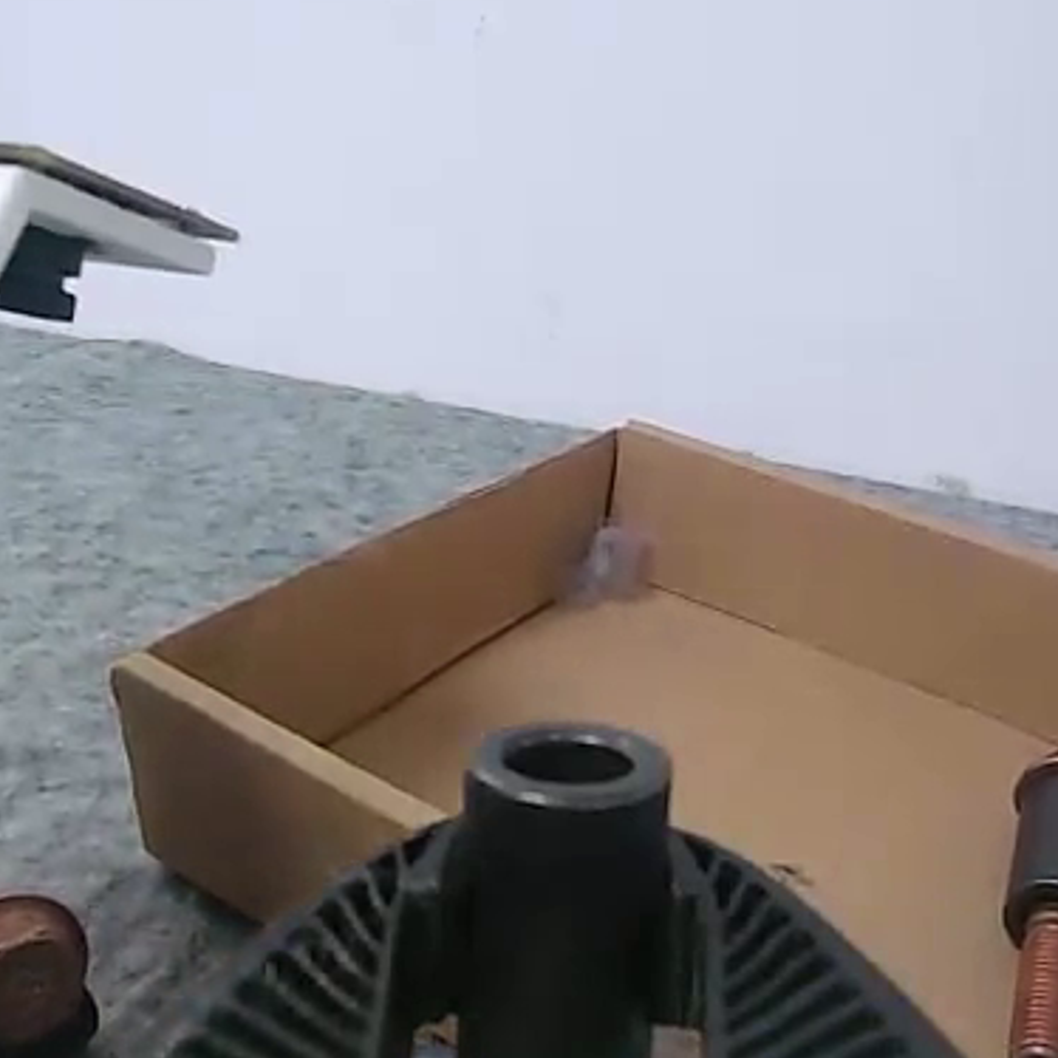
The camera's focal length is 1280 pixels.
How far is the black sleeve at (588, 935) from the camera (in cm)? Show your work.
Actual span: about 2.2 cm
Endpoints: (440, 948), (680, 928)
Span in pixels = sqrt((680 - 440)^2 + (948 - 928)^2) = 241 px
Depth = focal length * actual span / span in pixels = 1280 * 2.2 / 241 = 11.7 cm
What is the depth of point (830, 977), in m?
0.10
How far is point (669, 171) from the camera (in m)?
0.41
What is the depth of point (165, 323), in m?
0.48
